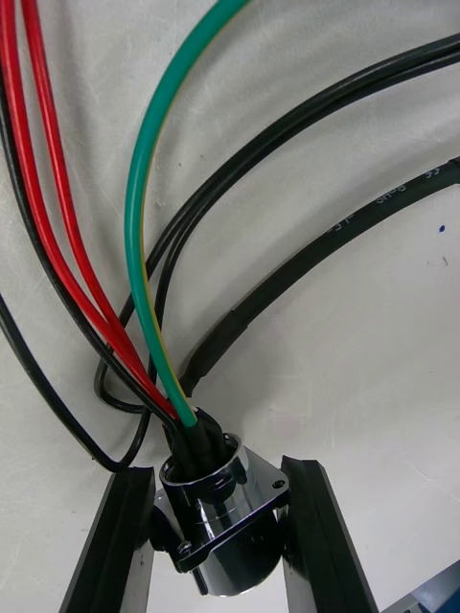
<question>Depth-wise, how much farther is the surface at (318, 391) than the surface at (225, 144), in centimetres? Format: JSON</question>
<answer>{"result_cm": 4.1}</answer>
<question>Depth-wise, how much farther is the surface at (390, 466) than the surface at (401, 84), in centimetres? Format: JSON</question>
<answer>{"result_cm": 6.9}</answer>
<question>What's the depth of the surface at (118, 289) in this frame, in centimetres? Format: JSON</question>
<answer>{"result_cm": 8.4}</answer>
<question>How far does the camera sit from the surface at (57, 143), in centimetres? Format: JSON</question>
<answer>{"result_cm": 6.5}</answer>
<question>How far from the surface at (57, 143) is the surface at (390, 466), in centimetres? Format: JSON</question>
<answer>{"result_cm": 15.7}</answer>
<question>Work out how far the surface at (318, 391) is from the surface at (401, 84). Give it in centimetres. Format: JSON</question>
<answer>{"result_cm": 8.3}</answer>
<question>What's the camera's distance to the surface at (301, 484), in centimetres? Format: JSON</question>
<answer>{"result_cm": 8.5}</answer>
